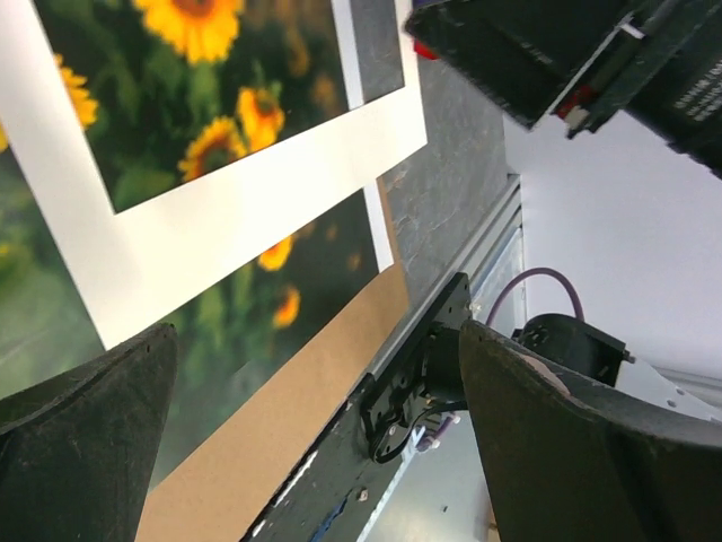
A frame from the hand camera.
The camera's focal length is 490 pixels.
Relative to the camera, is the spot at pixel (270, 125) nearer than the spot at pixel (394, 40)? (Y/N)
Y
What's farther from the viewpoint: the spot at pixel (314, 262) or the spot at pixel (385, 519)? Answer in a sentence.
Of the two, the spot at pixel (314, 262) and the spot at pixel (385, 519), the farther is the spot at pixel (385, 519).
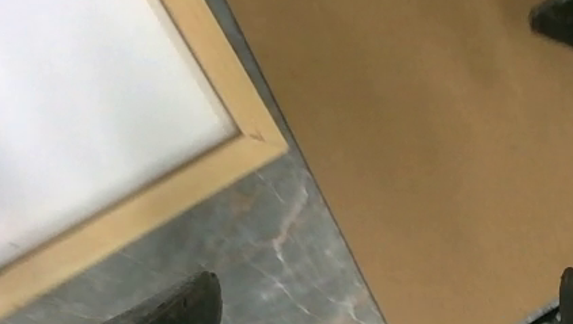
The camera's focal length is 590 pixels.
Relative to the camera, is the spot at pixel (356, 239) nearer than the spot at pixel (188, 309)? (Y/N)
N
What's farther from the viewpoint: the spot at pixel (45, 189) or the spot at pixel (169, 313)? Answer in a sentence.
Of the two, the spot at pixel (45, 189) and the spot at pixel (169, 313), the farther is the spot at pixel (45, 189).
